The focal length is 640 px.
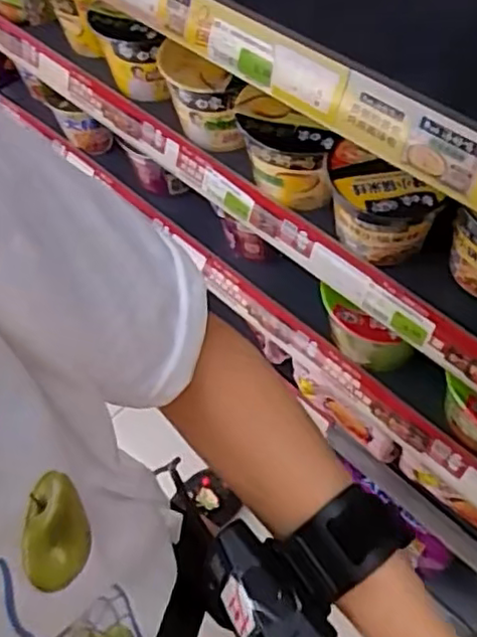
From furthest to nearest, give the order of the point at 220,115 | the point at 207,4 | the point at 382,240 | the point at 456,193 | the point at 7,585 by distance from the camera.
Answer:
the point at 220,115 → the point at 382,240 → the point at 207,4 → the point at 456,193 → the point at 7,585

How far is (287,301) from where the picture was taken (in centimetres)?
90.7

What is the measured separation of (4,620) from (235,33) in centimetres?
46.3

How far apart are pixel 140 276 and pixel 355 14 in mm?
479

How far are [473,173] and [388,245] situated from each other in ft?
0.563

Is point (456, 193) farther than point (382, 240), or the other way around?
point (382, 240)

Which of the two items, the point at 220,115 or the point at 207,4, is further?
the point at 220,115

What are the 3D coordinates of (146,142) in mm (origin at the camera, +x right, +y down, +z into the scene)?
(-119, -227, 800)

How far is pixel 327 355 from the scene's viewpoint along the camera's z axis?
0.859 m

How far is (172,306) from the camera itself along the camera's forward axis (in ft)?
1.017

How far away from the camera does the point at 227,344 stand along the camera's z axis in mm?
364

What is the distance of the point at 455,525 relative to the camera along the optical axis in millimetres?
953

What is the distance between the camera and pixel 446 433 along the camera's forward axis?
2.570 feet

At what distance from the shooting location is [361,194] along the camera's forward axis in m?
0.556

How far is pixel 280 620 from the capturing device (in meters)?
0.313

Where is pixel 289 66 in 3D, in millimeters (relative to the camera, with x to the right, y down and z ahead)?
(43, -211, 512)

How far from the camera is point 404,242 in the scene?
597 mm

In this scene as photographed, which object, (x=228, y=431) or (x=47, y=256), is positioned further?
(x=228, y=431)

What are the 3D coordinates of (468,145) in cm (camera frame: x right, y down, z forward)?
(16.0, -12.1, 43.2)

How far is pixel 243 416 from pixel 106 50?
57.5 centimetres

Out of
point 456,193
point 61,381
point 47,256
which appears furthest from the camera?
point 456,193

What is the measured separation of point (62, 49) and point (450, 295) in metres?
0.652

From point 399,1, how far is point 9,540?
596 mm
